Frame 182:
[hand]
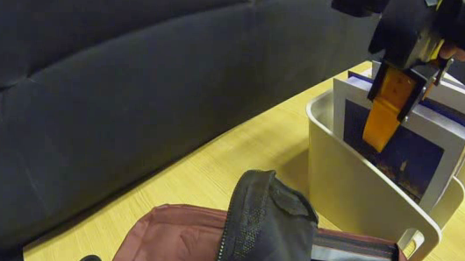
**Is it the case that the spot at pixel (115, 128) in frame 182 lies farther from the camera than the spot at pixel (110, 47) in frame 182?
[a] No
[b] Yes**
b

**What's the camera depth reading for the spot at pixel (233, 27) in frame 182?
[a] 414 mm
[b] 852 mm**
a

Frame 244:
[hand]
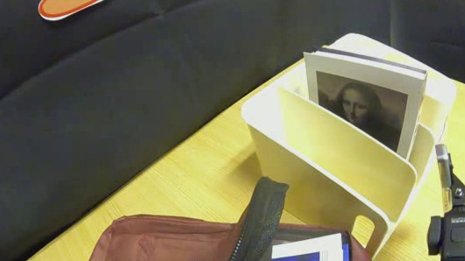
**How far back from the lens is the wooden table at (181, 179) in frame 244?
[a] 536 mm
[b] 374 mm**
a

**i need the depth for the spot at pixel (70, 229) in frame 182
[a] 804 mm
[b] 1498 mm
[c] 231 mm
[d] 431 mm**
d

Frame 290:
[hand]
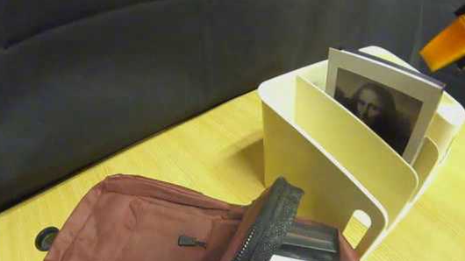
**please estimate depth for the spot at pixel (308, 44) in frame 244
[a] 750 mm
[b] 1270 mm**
a

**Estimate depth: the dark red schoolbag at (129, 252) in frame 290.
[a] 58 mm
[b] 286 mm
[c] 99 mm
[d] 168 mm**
b

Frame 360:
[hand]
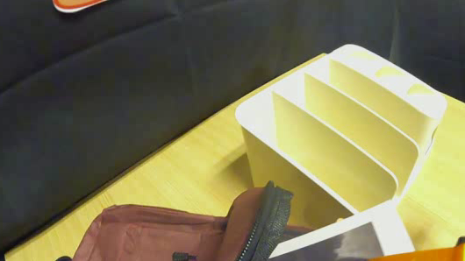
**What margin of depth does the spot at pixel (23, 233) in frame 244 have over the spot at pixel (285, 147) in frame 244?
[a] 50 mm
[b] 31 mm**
a

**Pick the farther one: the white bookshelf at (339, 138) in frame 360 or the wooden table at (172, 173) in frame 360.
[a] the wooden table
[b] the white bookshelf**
a

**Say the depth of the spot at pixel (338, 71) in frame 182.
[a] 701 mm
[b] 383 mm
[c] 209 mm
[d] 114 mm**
a

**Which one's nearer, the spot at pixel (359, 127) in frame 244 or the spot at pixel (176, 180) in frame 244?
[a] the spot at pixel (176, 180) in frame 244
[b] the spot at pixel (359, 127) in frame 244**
b

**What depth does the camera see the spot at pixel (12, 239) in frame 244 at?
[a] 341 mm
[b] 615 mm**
a

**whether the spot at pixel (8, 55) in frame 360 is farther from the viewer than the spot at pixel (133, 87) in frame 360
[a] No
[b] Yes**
a

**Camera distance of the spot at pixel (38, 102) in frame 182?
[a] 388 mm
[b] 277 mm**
b

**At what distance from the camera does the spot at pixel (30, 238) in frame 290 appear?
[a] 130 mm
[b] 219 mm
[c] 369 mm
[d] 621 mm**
c

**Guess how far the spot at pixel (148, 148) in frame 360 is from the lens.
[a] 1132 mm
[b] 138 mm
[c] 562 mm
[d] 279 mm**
c

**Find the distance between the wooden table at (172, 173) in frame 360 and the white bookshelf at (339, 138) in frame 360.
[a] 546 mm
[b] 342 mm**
b

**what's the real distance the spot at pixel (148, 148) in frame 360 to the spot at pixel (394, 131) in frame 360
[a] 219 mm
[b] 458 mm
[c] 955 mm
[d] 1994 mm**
b

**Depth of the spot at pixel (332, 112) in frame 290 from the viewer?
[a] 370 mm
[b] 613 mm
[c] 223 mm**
a

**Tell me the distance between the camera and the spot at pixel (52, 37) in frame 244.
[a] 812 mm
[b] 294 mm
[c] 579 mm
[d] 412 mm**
b

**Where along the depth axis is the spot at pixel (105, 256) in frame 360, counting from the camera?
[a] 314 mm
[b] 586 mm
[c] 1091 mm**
a

